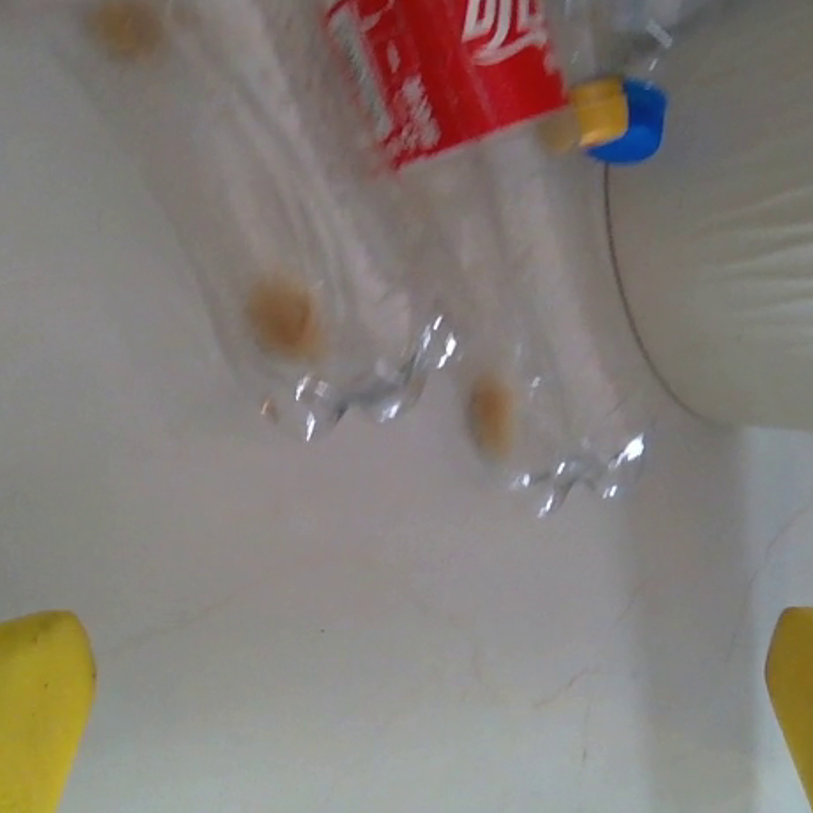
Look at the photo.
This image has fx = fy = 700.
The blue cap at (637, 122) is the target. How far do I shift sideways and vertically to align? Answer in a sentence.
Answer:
You point straight at the blue cap at (637, 122) after moving 0.075m to the right and 0.051m up.
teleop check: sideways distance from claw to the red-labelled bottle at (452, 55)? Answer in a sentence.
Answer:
Lining my fingers up with the red-labelled bottle at (452, 55) takes a sideways move of 0.006m to the right.
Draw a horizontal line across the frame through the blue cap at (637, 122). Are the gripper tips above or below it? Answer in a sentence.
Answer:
The gripper tips appear below the blue cap at (637, 122) in the frame.
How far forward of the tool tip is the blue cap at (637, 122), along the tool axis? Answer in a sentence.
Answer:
The gripper's remaining advance to be level with the blue cap at (637, 122) is 0.194m.
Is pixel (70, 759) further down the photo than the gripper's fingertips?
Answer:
Yes.
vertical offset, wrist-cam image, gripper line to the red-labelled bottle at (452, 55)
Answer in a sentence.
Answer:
In the tool frame, the up-or-down offset from the tool line to the red-labelled bottle at (452, 55) is 0.072m up.
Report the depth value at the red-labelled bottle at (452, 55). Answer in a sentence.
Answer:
The photo places the red-labelled bottle at (452, 55) at a depth of 0.173m.
